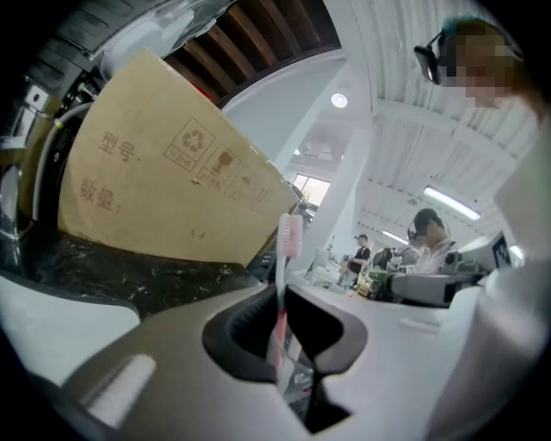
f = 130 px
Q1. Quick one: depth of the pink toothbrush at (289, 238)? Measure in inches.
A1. 4.1

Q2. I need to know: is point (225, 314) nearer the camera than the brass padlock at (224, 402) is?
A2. not found

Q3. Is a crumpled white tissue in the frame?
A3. no

